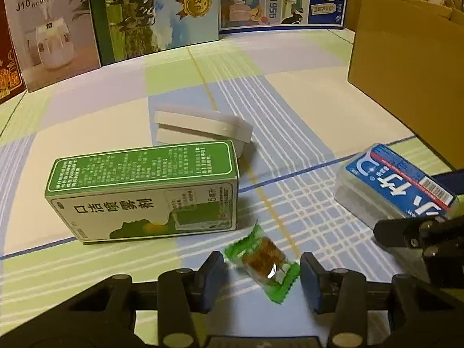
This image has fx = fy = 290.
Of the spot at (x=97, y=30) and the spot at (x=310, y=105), the spot at (x=97, y=30) is higher.
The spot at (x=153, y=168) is 5 cm above the tabletop.
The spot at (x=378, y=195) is 3 cm above the tabletop.
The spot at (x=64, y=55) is 4 cm above the tabletop.
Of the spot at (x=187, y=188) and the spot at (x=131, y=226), the spot at (x=187, y=188) is higher.
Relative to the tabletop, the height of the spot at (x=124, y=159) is 5 cm.
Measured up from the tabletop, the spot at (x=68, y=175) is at 5 cm.
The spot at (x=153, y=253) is 0 cm above the tabletop.
